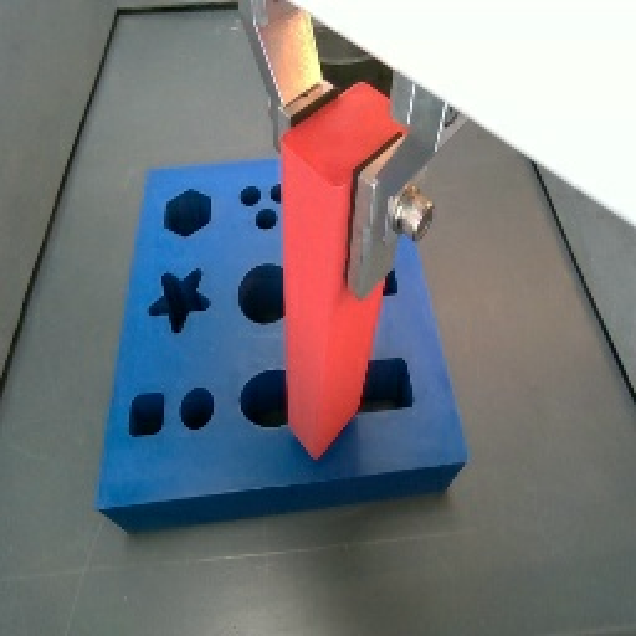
Of the surface at <331, 445> and the surface at <152, 284>, the lower depth value goes to the surface at <331, 445>.
Along the camera's viewing axis, the surface at <279, 443> is twenty-five centimetres out.
The surface at <212, 50> sits fifty-four centimetres from the camera.
From the lens, the surface at <331, 269> is about fourteen centimetres away.
In the comparison between the surface at <503, 68> and the surface at <423, 555>, the closer to the camera is the surface at <503, 68>.
